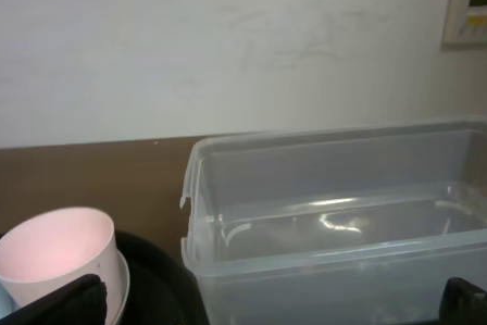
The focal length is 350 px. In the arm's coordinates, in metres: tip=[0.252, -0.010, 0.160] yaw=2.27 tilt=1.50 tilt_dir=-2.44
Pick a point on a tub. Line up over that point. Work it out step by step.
Tub: at (394, 221)
Where the gripper would land: below the image
Offset right in the image ≈ 0.128 m
Offset up in the image ≈ 0.253 m
Image right, in the arm's axes = (cos(yaw), sin(yaw)) = (cos(2.27), sin(2.27)) = (-0.644, 0.765)
Image up, in the arm's axes = (-sin(yaw), cos(yaw)) = (-0.765, -0.644)
Move = offset right × image right + offset up × image up = 0.128 × (-0.644, 0.765) + 0.253 × (-0.765, -0.644) = (-0.276, -0.065) m
Target = tip + move = (0.252, -0.010) + (-0.276, -0.065) = (-0.024, -0.075) m
Length of the move = √((-0.276)² + (-0.065)²) = 0.284 m
Lined up to begin with (within 0.02 m)? 0.284 ≥ 0.02, so no
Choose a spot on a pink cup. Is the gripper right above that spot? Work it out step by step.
Pink cup: at (55, 254)
Where the gripper would land: below the image
Offset right in the image ≈ -0.169 m
Offset up in the image ≈ 0.133 m
Image right, in the arm's axes = (cos(yaw), sin(yaw)) = (cos(2.27), sin(2.27)) = (-0.644, 0.765)
Image up, in the arm's axes = (-sin(yaw), cos(yaw)) = (-0.765, -0.644)
Move = offset right × image right + offset up × image up = -0.169 × (-0.644, 0.765) + 0.133 × (-0.765, -0.644) = (0.007, -0.215) m
Target = tip + move = (0.252, -0.010) + (0.007, -0.215) = (0.259, -0.225) m
Length of the move = √(0.007² + (-0.215)²) = 0.215 m
Lined up (within 0.02 m)? 0.215 ≥ 0.02, so no
